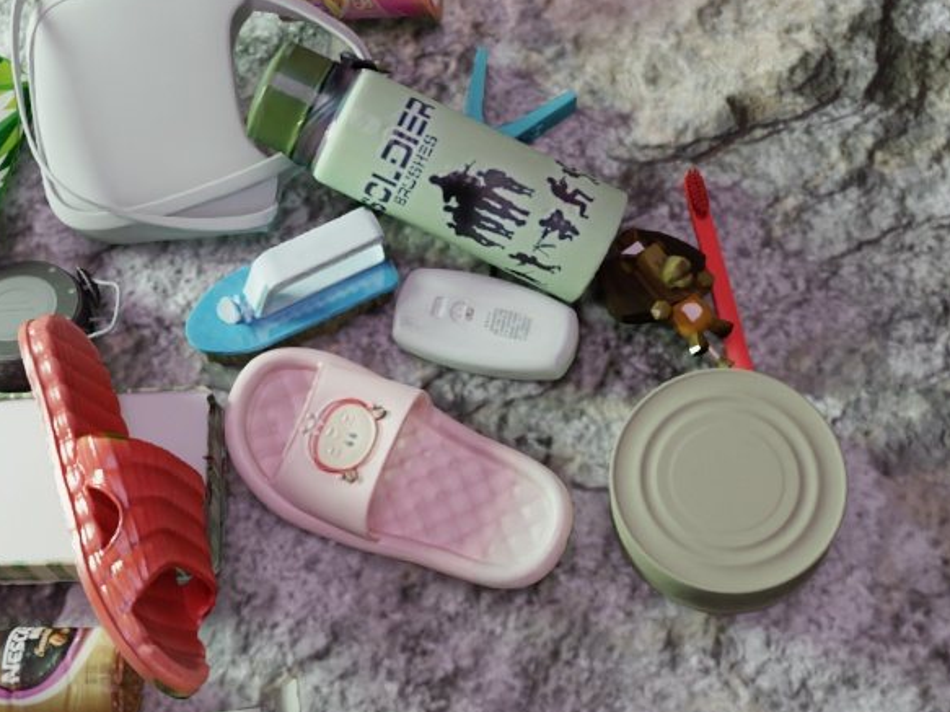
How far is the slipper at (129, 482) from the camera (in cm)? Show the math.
Opposite edges: (78, 326), (178, 698)
Actual size parallel to the image plane ≈ 21.4 cm
Size in the image = √((178 - 78)² + (698 - 326)²) = 385 px
Focal length ≈ 1500 px
Depth = focal length × actual size / size in the image = 1500 × 21.4 / 385 = 83.4 cm
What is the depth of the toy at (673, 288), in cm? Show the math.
Opposite edges: (601, 265), (735, 329)
Actual size parallel to the image plane ≈ 8.9 cm
Size in the image = √((735 - 601)² + (329 - 265)²) = 148 px
Depth = focal length × actual size / size in the image = 1500 × 8.9 / 148 = 90.2 cm
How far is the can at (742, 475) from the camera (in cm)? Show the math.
Opposite edges: (727, 367), (727, 612)
Actual size parallel to the image plane ≈ 13.7 cm
Size in the image = 612 - 367 = 245 px
Depth = focal length × actual size / size in the image = 1500 × 13.7 / 245 = 83.9 cm
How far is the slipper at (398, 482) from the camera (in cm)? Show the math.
Opposite edges: (227, 403), (567, 542)
Actual size parallel to the image plane ≈ 21.8 cm
Size in the image = √((567 - 227)² + (542 - 403)²) = 367 px
Depth = focal length × actual size / size in the image = 1500 × 21.8 / 367 = 89.1 cm
